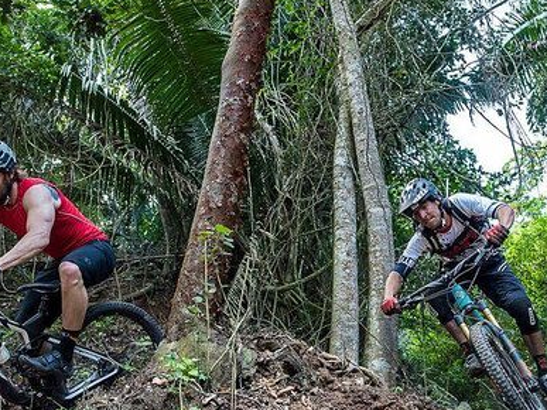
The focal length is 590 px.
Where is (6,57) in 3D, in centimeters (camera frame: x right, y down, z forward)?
(-343, -189, 737)

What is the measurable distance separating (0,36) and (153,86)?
7.35ft

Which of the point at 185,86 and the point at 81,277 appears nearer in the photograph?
the point at 81,277

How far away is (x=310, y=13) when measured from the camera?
7493 millimetres

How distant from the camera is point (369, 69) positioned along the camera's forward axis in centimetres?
818

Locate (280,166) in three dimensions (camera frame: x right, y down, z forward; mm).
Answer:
(74, -459, 7065)

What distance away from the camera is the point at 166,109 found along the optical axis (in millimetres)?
7464

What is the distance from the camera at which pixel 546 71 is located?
992 centimetres

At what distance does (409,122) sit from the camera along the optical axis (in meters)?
8.80

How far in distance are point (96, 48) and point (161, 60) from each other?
3.93 feet

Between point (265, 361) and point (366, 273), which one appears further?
point (366, 273)

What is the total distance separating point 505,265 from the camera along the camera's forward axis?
4.84 m

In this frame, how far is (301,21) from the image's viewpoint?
7575 millimetres

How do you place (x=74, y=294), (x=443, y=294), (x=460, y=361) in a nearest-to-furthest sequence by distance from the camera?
(x=74, y=294), (x=443, y=294), (x=460, y=361)

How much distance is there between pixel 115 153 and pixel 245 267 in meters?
3.23

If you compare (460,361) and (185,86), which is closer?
(185,86)

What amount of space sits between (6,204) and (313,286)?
4.43 metres

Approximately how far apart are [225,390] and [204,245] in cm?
106

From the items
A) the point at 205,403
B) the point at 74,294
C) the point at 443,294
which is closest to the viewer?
the point at 205,403

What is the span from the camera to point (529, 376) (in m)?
4.39

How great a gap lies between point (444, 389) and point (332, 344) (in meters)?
3.00

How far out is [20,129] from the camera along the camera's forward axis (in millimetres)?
7359

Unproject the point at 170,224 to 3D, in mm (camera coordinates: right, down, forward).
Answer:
(-1464, 273, 8170)
